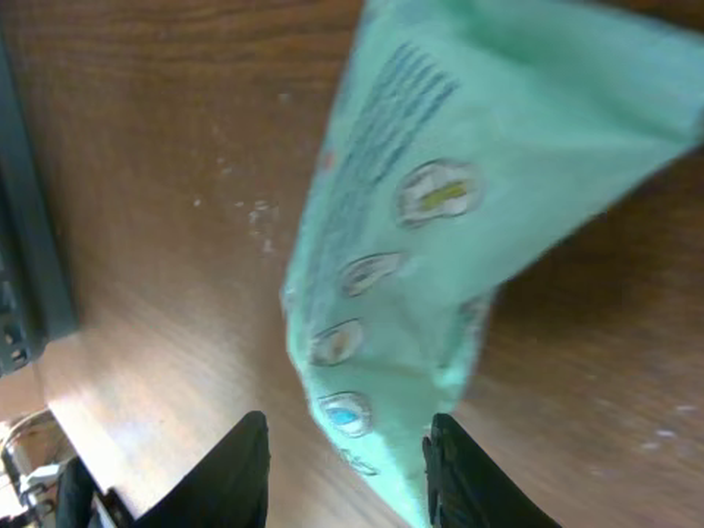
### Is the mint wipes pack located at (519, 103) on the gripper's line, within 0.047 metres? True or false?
False.

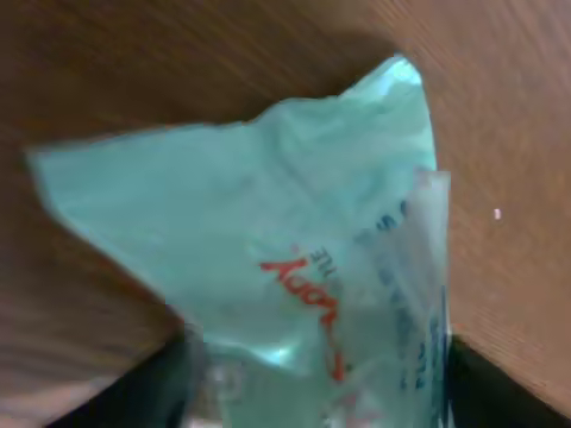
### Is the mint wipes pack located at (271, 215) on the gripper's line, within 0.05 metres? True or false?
True.

